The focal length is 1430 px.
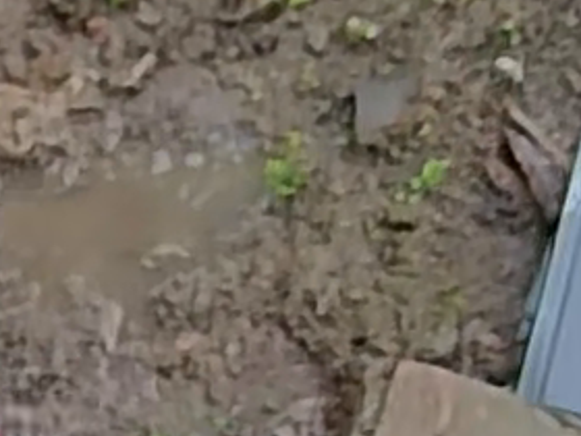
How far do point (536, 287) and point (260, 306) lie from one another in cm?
22.7

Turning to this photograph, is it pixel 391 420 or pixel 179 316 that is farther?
pixel 179 316

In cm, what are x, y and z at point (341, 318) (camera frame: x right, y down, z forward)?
(4.2, 8.3, 117.4)

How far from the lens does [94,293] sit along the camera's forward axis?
3.951ft

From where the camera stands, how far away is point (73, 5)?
1.30 meters

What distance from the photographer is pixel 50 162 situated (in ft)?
4.09

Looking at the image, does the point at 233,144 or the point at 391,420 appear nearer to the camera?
the point at 391,420

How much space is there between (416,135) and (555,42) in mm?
158

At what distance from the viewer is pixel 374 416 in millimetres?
1074

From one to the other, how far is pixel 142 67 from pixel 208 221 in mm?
157

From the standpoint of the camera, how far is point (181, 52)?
50.54 inches

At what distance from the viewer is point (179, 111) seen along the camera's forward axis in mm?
1269

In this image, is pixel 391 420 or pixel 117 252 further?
pixel 117 252

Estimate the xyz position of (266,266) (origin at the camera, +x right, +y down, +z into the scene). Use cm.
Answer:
(-2.0, 4.1, 119.9)

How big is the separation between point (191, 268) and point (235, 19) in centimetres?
23.7

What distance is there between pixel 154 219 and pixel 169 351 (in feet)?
0.39

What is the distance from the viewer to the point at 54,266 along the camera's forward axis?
1213mm

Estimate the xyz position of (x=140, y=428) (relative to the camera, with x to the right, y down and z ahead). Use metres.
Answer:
(-0.122, 0.171, 1.161)

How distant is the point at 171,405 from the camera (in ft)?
3.83

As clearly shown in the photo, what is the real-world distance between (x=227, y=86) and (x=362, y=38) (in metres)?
0.13

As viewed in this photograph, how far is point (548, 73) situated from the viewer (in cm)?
127.1
